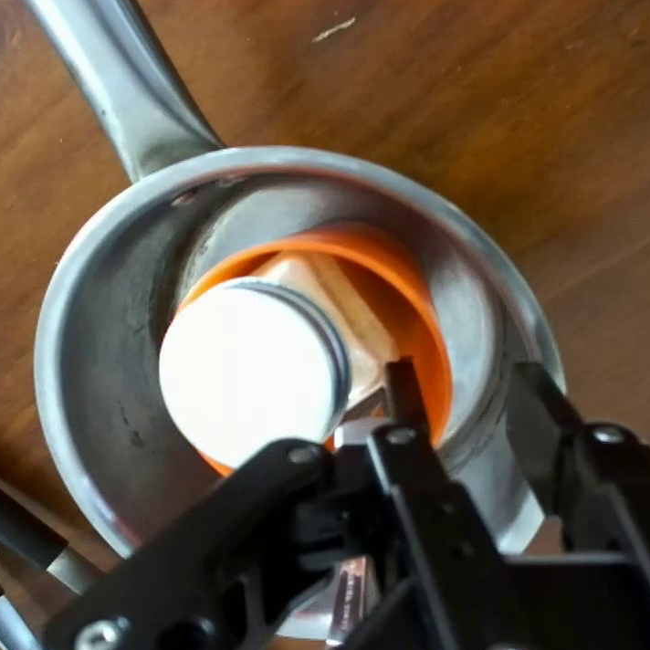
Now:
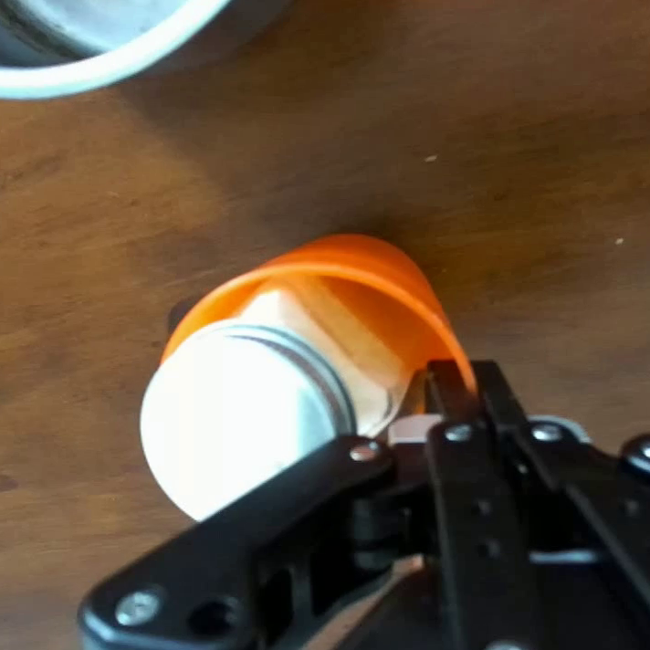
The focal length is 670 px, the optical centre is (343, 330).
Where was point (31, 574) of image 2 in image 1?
out of view
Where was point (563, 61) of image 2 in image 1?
out of view
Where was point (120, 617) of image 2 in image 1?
on the gripper
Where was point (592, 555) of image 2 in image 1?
on the gripper
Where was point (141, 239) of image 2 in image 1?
hidden
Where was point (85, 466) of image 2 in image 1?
out of view
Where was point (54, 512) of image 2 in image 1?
out of view
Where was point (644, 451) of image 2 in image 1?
on the gripper
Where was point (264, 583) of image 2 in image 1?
on the gripper
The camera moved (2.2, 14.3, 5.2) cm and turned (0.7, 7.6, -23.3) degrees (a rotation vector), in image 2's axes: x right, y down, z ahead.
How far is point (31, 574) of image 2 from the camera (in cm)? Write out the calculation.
In image 1: out of view, so can't triangulate
Depth by eye ≈ 30.1 cm
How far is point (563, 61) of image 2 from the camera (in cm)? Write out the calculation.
In image 1: out of view, so can't triangulate
Depth by eye ≈ 20.9 cm
